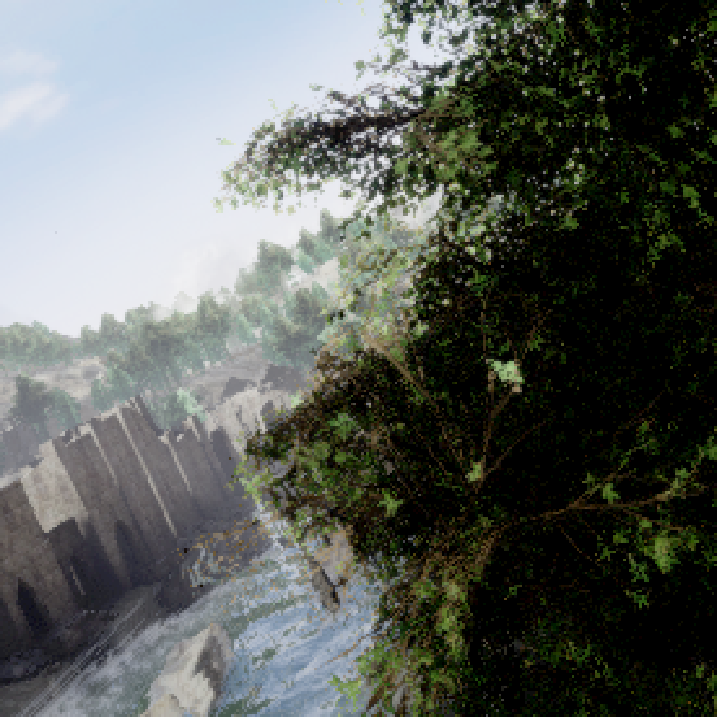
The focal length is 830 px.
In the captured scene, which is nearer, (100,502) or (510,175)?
(510,175)

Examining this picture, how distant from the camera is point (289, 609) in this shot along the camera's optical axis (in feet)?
153

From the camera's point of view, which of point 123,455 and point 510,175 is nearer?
point 510,175

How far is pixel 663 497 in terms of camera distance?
3.51m

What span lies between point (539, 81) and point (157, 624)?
179 feet

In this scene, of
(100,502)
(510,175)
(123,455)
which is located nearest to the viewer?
(510,175)

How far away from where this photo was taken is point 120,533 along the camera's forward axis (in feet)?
244

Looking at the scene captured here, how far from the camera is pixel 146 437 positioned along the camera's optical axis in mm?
74076

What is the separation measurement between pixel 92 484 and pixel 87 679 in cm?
1972

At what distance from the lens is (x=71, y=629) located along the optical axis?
54.3 m

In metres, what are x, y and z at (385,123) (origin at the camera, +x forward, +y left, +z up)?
(6.21, -0.20, 1.80)

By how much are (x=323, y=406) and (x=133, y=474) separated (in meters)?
65.8

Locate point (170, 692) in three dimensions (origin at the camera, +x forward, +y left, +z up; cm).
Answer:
(3929, 874, -1530)

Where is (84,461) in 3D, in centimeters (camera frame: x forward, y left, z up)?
(6558, 2159, -790)

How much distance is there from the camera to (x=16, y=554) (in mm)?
55532

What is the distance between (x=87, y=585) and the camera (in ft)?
213

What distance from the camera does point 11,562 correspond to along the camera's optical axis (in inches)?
2160

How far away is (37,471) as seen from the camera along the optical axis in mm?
63748

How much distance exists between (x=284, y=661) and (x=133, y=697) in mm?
10137

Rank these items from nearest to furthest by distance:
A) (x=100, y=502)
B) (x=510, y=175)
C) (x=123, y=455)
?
(x=510, y=175) → (x=100, y=502) → (x=123, y=455)

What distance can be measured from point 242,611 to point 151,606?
38.4ft

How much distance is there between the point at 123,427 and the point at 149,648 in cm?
2500
